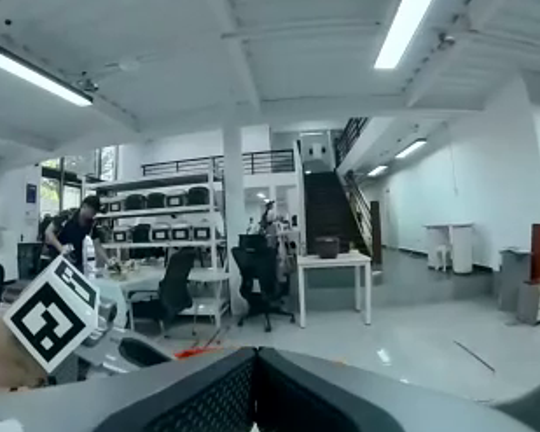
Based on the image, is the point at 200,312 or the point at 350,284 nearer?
the point at 200,312

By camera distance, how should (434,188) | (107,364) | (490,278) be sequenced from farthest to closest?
(434,188), (490,278), (107,364)

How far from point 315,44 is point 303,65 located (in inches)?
14.70

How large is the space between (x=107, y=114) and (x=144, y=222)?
5.061ft

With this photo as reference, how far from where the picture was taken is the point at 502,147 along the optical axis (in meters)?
2.837

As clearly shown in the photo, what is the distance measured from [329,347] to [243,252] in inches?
50.34

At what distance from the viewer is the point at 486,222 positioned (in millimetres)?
3303

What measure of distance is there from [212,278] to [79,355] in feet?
8.804

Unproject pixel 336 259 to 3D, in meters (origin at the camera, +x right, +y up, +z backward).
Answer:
(0.737, -0.482, -2.874)

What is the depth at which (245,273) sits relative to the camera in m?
2.894

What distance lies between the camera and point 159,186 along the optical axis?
11.387ft

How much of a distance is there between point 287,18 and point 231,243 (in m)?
2.652

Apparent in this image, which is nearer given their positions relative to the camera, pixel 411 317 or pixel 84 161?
pixel 411 317

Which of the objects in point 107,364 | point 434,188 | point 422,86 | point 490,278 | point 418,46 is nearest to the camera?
point 107,364

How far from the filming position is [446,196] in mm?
4344

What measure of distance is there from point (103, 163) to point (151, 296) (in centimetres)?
389.4

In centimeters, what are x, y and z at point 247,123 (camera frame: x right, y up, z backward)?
(-31.4, 130.1, -359.0)

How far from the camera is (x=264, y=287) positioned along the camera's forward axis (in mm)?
2825

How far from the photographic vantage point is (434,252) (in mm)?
4135

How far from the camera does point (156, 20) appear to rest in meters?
1.808

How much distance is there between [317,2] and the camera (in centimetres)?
176.8

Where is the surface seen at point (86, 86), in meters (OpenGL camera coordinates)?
(-1.798, 1.281, -2.133)

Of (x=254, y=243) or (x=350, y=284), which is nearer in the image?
(x=254, y=243)
